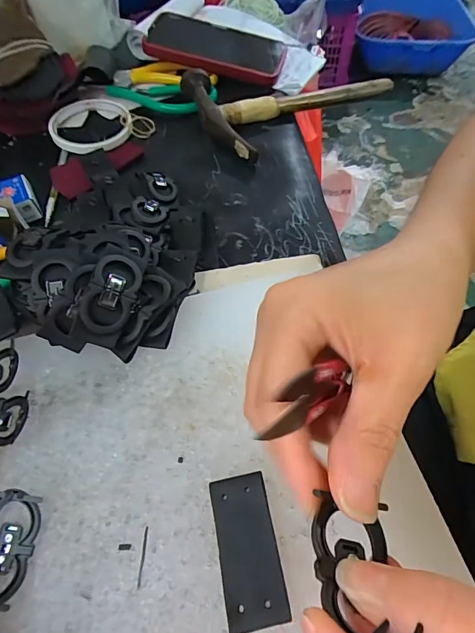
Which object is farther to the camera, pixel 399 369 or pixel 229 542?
pixel 229 542

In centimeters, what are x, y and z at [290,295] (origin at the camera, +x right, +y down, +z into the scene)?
(2.0, -0.8, 15.2)

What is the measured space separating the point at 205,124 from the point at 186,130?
0.028 m

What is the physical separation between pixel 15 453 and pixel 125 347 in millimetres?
79

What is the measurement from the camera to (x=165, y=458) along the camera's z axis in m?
0.210

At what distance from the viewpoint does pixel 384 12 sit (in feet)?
6.625

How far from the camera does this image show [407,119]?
176.9cm

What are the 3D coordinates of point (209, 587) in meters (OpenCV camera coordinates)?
(-0.013, 0.120, 0.179)

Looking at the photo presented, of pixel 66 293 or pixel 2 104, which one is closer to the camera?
pixel 66 293

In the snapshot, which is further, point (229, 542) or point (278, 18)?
point (278, 18)

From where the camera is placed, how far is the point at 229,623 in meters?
0.168

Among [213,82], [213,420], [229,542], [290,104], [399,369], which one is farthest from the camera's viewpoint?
[213,82]

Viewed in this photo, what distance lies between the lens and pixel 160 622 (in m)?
0.173

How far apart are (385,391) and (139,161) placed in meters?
0.362

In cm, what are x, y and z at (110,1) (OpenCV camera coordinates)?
(-16.4, -40.6, 51.9)

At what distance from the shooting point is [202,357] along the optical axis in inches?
9.47

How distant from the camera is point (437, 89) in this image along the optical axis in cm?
198.3

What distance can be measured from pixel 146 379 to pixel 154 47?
425 millimetres

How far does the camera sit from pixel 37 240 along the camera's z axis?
9.97 inches

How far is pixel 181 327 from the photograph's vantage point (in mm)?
252

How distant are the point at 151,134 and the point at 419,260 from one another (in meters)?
0.375

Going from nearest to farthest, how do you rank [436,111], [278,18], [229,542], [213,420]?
1. [229,542]
2. [213,420]
3. [278,18]
4. [436,111]

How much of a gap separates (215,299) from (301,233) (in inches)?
4.81
